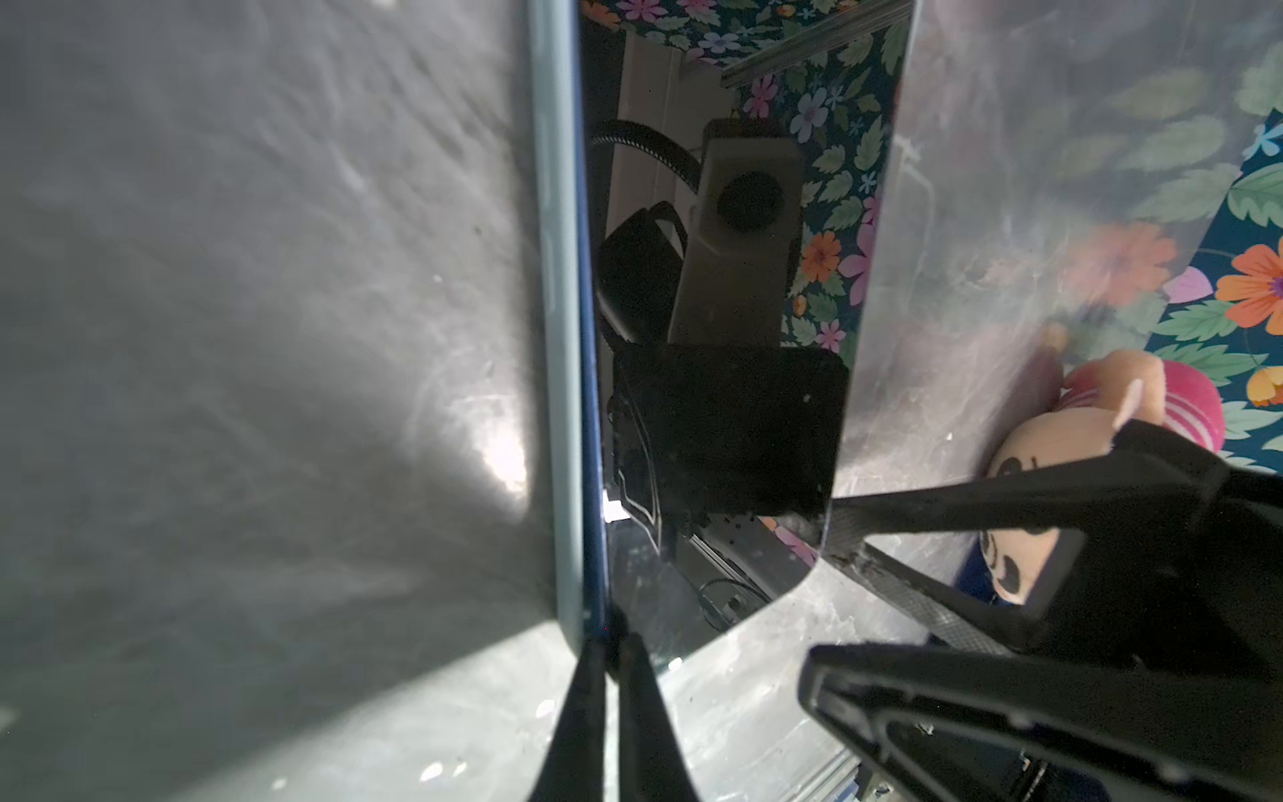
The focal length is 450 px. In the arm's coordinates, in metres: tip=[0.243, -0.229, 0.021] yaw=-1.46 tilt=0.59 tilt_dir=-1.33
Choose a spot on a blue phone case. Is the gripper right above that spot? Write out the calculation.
Blue phone case: at (556, 348)
Going straight down, the gripper lands at: (580, 619)
Offset right in the image ~ -0.003 m
Offset up in the image ~ 0.062 m
Image right, in the arm's axes = (cos(yaw), sin(yaw)) = (cos(-1.46), sin(-1.46)) = (0.111, -0.994)
Image up, in the arm's axes = (-sin(yaw), cos(yaw)) = (0.994, 0.111)
Move = offset right * image right + offset up * image up = -0.003 * (0.111, -0.994) + 0.062 * (0.994, 0.111) = (0.061, 0.010) m
Target = tip + move = (0.243, -0.229) + (0.061, 0.010) = (0.304, -0.219) m
Distance to move = sqrt(0.061**2 + 0.010**2) = 0.062 m
Lined up (within 0.02 m)? 0.062 >= 0.02, so no
